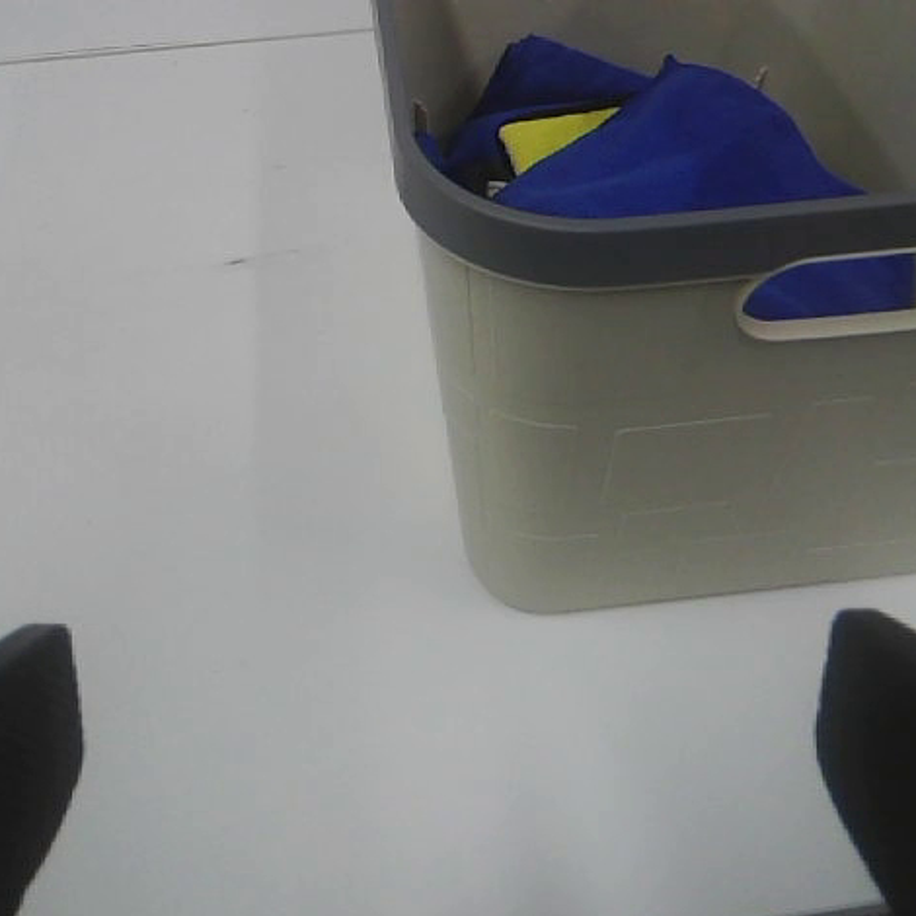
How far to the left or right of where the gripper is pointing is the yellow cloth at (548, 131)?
Right 2.4 inches.
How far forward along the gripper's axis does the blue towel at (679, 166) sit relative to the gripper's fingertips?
13.8 inches.
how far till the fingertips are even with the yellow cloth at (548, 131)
16.0 inches.
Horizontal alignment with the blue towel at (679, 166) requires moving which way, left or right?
Right.
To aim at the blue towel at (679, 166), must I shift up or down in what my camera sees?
Up.
